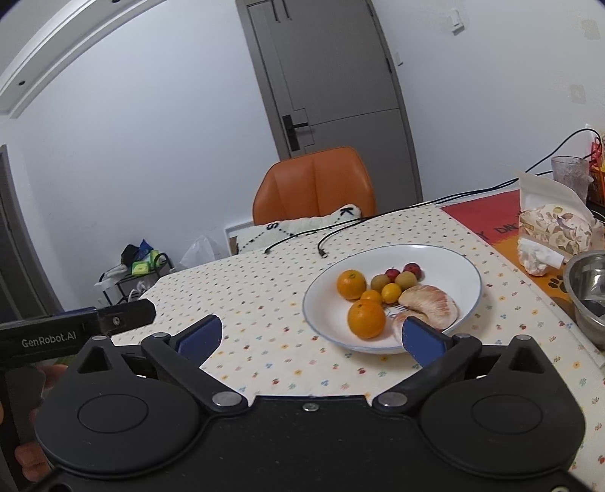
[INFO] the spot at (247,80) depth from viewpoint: 1.5 m
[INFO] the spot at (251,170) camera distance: 1.8 m
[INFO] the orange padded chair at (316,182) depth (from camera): 1.0 m
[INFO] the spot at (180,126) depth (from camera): 1.6 m
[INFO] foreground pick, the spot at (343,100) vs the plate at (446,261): The plate at (446,261)
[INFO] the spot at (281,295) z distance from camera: 0.4 m
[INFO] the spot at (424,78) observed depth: 1.2 m
